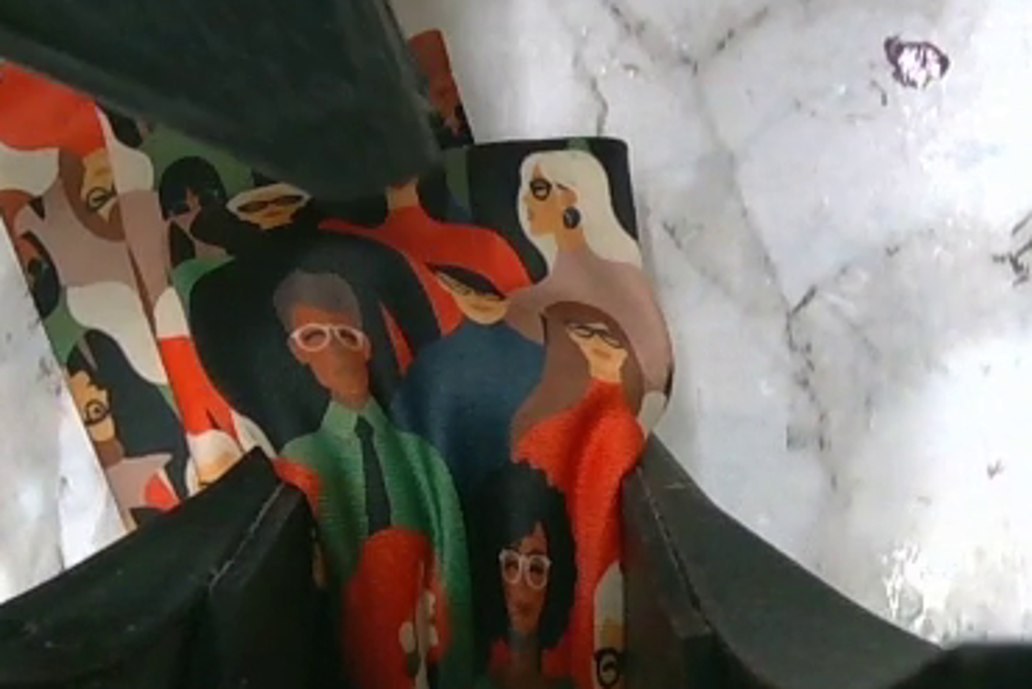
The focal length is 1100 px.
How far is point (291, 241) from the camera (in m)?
0.13
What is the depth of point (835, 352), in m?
0.17
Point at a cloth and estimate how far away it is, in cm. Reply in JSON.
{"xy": [442, 350], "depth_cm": 12.7}
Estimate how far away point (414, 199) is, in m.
0.14
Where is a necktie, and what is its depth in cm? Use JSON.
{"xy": [380, 511], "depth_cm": 11.9}
